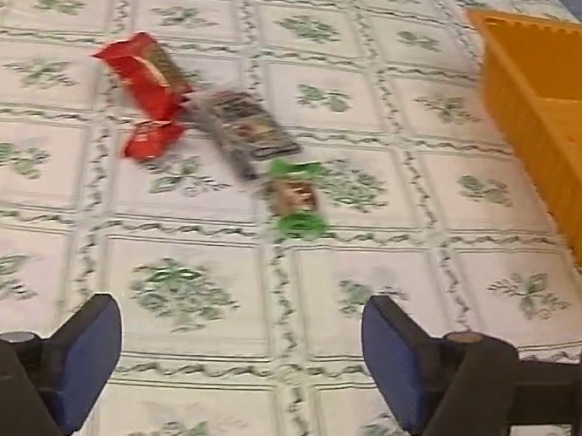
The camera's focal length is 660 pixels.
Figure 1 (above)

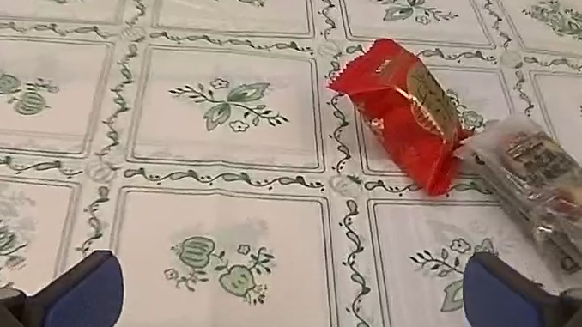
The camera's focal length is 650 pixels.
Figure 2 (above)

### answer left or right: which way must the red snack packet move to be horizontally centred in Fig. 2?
left

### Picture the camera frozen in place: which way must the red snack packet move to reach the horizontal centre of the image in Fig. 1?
right

